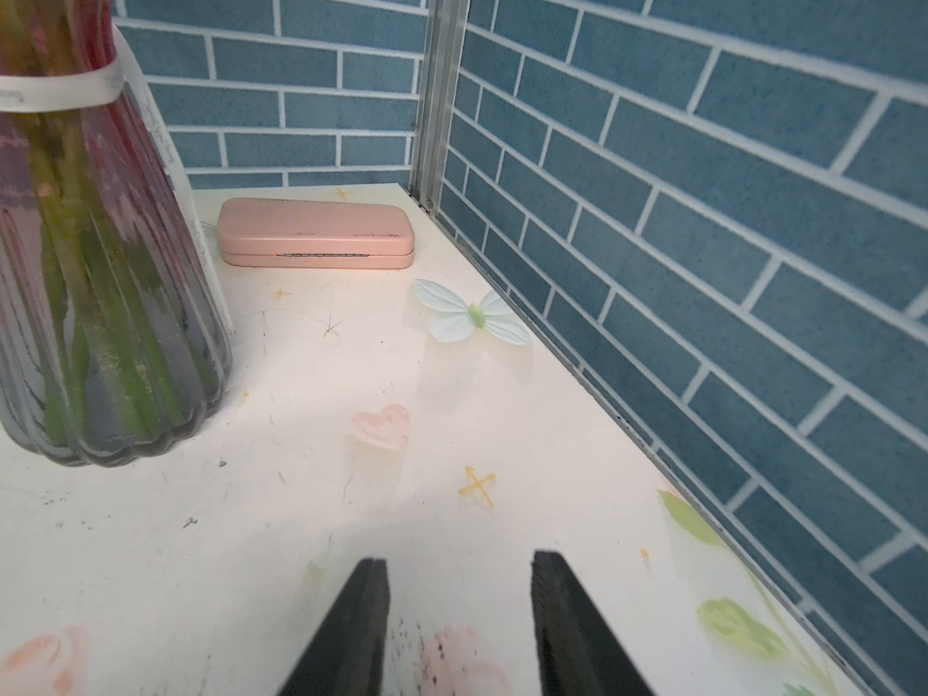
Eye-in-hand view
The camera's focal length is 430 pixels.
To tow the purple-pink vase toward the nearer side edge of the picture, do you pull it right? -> no
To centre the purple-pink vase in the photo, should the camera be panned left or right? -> left
